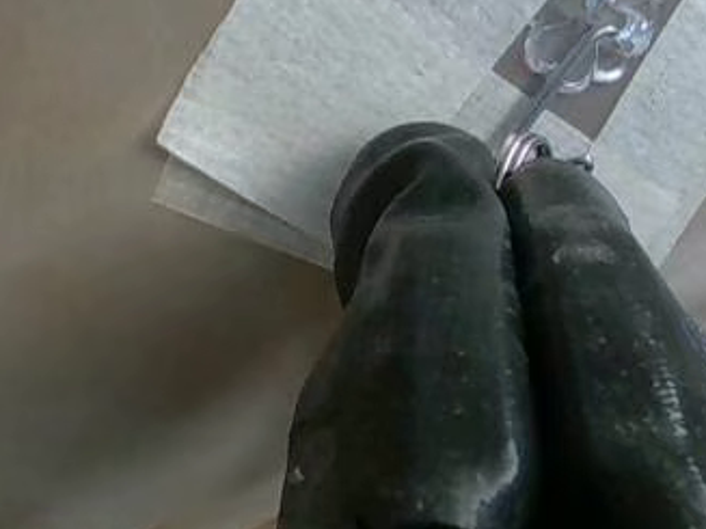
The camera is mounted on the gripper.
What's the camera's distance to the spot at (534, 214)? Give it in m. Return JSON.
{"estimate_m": 0.098}
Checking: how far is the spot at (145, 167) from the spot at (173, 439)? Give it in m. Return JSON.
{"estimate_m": 0.041}
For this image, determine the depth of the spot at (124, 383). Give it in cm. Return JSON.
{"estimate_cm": 10.9}
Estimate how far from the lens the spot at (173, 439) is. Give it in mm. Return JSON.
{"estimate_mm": 118}
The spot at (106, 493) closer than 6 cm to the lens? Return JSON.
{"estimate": false}
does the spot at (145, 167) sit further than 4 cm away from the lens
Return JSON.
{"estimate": true}
